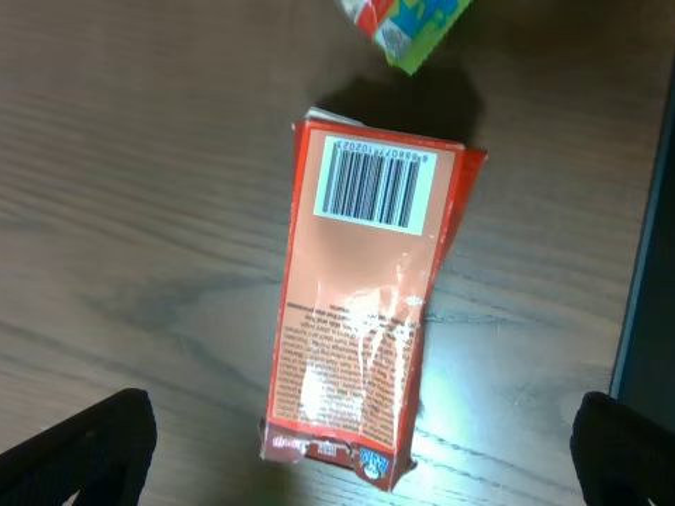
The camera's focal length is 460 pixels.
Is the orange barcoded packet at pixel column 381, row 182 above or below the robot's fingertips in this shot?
above
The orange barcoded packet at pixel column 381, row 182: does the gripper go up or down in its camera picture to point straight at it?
up
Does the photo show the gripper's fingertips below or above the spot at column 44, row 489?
above
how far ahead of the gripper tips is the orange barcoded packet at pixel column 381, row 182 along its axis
3.3 inches
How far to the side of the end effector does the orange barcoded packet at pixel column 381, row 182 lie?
right: 0.3 inches
